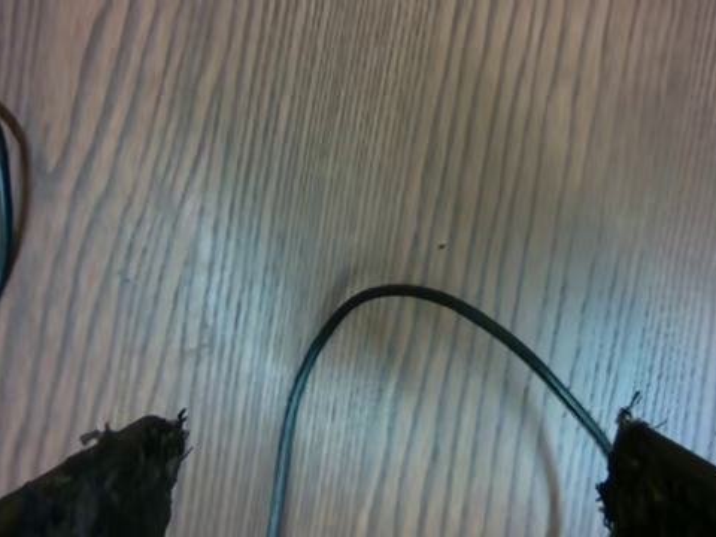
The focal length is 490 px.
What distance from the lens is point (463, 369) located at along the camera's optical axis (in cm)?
22.2

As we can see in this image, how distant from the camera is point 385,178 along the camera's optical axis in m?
0.22

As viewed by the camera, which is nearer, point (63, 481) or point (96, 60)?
point (63, 481)

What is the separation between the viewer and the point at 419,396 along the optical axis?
22.3 cm

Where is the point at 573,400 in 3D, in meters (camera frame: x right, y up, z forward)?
(0.102, -0.063, 0.221)

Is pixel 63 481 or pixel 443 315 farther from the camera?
pixel 443 315

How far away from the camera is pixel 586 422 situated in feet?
0.73

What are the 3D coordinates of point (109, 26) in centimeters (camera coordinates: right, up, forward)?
(-10.8, 10.6, 21.9)

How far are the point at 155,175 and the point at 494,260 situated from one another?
0.16 meters

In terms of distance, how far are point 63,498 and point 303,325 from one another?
15.7cm

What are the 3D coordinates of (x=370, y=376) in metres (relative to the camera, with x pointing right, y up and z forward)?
(0.006, -0.050, 0.223)

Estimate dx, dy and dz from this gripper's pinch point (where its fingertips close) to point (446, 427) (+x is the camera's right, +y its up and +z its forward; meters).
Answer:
(0.034, -0.040, 0.129)

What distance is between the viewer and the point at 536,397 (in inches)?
8.73

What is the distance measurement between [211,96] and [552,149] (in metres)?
0.16

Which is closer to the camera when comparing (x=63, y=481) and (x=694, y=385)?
(x=63, y=481)

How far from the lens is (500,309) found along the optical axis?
221 millimetres

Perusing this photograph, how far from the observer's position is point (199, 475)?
0.23 meters

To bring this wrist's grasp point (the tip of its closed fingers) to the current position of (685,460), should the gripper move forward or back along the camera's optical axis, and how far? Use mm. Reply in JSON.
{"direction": "back", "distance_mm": 24}

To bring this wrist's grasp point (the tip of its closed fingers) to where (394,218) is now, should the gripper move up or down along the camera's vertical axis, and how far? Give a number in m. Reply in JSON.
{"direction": "up", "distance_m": 0.057}

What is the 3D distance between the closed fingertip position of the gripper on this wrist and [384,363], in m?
0.13

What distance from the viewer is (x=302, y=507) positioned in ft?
0.74

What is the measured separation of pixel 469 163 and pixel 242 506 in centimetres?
18.9

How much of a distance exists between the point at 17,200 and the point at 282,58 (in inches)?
5.18

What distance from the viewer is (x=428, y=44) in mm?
216

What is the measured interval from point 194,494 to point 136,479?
165mm
